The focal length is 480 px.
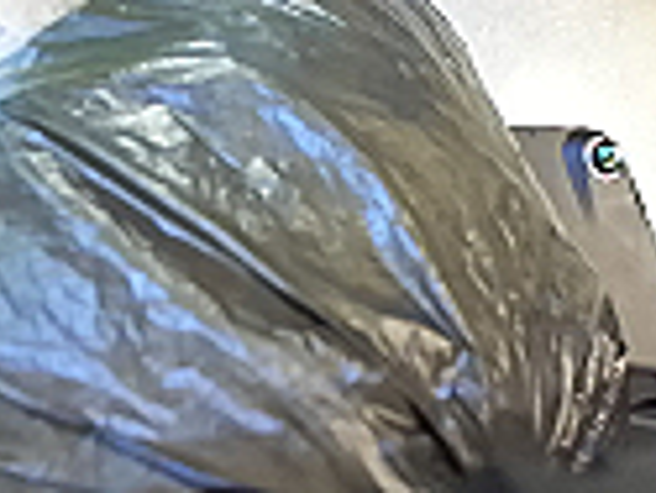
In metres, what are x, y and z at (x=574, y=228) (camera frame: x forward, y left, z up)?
(0.530, -0.279, 0.021)

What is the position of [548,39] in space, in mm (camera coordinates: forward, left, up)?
(974, -457, 430)

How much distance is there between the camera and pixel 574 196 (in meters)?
0.540

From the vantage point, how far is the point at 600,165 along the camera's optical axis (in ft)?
1.822

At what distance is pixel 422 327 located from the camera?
0.418 ft

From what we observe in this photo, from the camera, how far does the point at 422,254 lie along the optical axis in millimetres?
132

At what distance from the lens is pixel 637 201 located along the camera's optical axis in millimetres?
570

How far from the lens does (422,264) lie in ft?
0.430

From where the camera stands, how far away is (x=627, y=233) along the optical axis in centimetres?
55.8

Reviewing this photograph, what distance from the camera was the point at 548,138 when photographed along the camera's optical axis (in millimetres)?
555

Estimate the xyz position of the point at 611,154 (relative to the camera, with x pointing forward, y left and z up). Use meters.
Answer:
(0.556, -0.336, 0.109)

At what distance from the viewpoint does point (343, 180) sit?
0.140 metres
